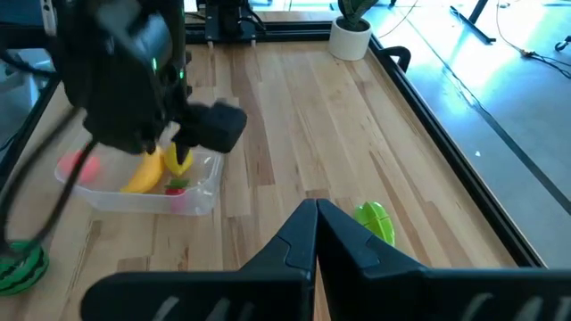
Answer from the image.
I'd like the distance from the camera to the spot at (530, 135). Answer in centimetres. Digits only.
199.3
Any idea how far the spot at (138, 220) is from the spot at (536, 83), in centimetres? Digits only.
311.4
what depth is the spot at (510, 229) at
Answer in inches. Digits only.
17.1
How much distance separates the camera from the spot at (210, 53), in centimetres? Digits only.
68.8
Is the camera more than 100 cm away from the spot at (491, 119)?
yes
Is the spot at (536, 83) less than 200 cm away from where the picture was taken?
no
